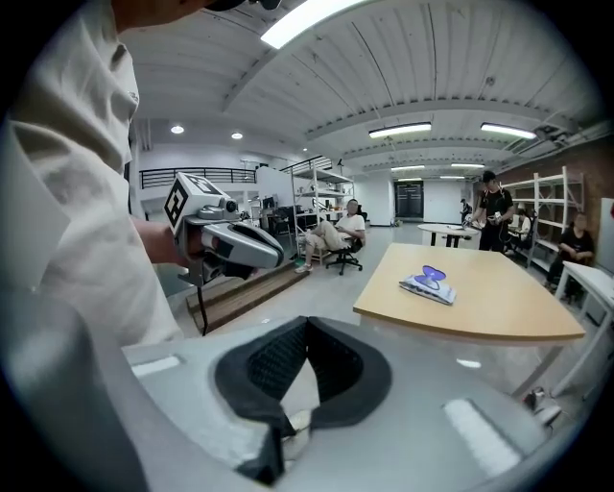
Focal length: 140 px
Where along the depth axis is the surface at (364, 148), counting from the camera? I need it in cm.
390.0 cm

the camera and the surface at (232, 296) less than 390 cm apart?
yes

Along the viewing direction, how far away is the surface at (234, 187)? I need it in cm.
746.7 cm

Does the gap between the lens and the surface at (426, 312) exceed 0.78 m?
no

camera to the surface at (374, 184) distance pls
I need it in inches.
231.9 in

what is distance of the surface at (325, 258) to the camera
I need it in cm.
319.1 cm

